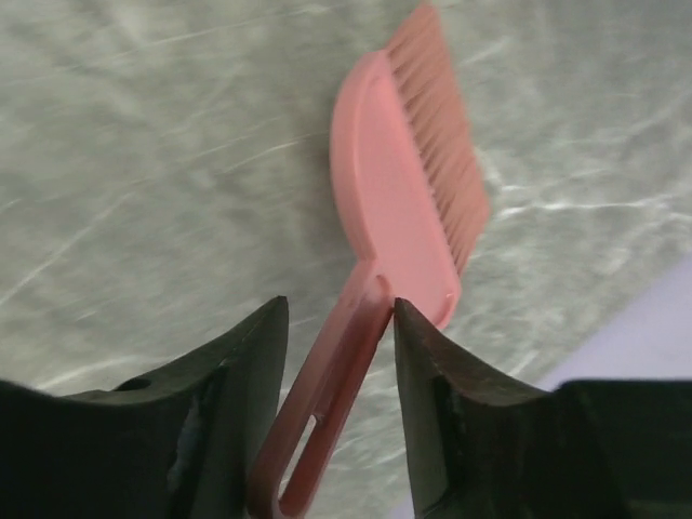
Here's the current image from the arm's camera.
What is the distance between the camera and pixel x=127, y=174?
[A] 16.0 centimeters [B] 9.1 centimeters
A

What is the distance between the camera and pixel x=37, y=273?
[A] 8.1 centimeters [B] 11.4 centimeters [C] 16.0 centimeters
C

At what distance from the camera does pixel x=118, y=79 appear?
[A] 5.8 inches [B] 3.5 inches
A

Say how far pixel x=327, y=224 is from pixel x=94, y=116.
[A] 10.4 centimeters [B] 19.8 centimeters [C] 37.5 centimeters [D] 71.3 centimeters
A

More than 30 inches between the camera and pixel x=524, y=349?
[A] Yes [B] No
B

